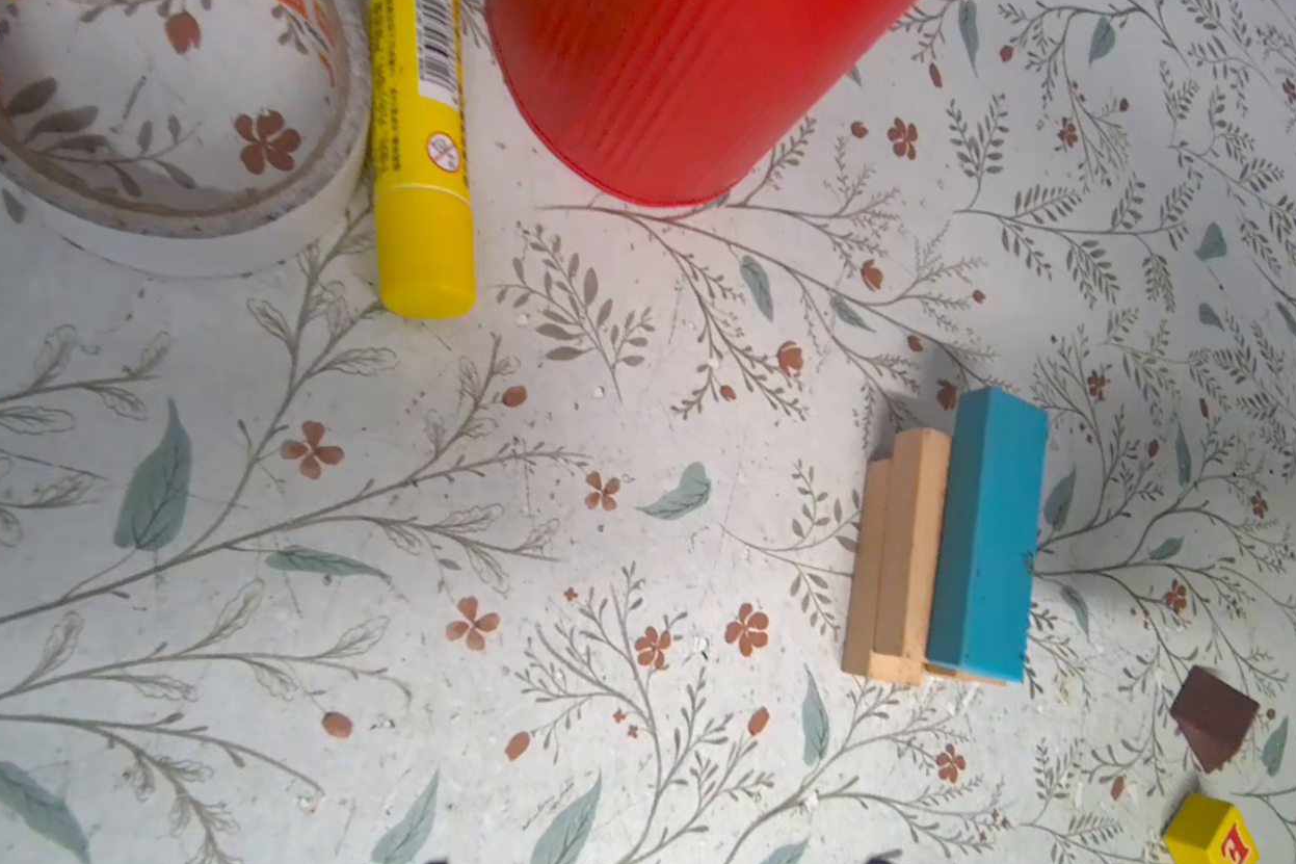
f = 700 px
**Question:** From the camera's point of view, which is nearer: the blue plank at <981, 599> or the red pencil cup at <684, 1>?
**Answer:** The closer one is the red pencil cup.

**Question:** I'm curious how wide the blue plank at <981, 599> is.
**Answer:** 0.033 m wide.

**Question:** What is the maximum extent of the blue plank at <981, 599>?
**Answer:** Somewhere around 0.090 m.

